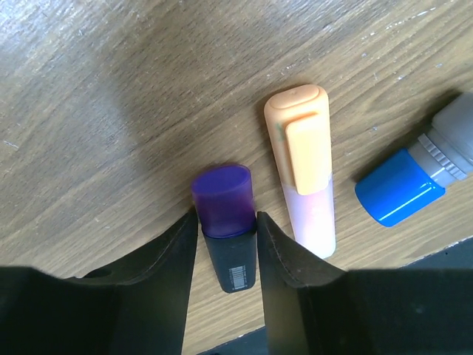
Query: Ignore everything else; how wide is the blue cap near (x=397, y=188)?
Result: 3.0 centimetres
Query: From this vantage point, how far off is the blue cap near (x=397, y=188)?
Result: 13.3 centimetres
